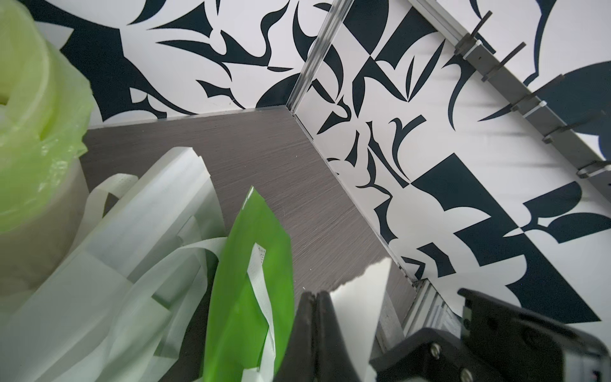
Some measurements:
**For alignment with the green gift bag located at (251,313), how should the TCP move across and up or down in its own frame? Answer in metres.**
left 0.062 m; down 0.125 m

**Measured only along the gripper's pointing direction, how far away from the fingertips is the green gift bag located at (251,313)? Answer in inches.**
approx. 3.1 in

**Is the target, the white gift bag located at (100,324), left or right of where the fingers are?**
left

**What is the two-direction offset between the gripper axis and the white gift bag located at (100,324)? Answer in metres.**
left 0.141 m; down 0.055 m

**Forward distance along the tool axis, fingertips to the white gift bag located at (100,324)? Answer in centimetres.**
approx. 2.6 cm

